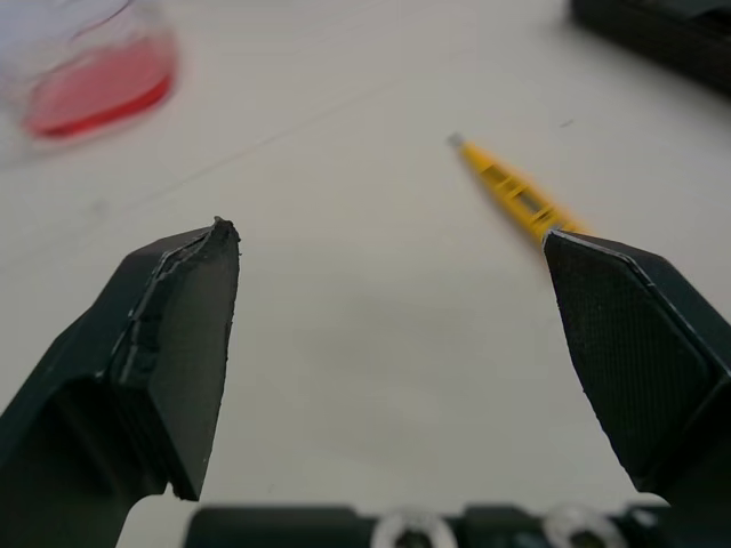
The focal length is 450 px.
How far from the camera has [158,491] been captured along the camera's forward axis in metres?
0.065

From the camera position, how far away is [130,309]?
0.060 meters

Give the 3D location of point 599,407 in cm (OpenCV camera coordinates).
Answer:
(4.2, 2.5, 7.9)

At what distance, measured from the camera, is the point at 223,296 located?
85mm

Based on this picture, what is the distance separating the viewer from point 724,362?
2.15 inches

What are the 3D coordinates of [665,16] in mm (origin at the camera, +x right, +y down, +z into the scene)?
(184, -154, 268)

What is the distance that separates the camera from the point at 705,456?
0.057 metres

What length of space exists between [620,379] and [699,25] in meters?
0.287

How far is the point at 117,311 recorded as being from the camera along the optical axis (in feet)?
0.199

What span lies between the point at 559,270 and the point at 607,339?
22mm

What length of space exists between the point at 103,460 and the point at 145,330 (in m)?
0.018

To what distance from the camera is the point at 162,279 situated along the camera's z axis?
6.5 cm

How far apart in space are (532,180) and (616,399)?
0.651 ft

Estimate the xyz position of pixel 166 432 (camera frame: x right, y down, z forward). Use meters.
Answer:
(-0.026, 0.022, 0.059)

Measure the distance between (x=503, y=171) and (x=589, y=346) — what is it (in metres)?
0.191

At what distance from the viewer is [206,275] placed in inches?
2.96

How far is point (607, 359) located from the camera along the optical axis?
76mm
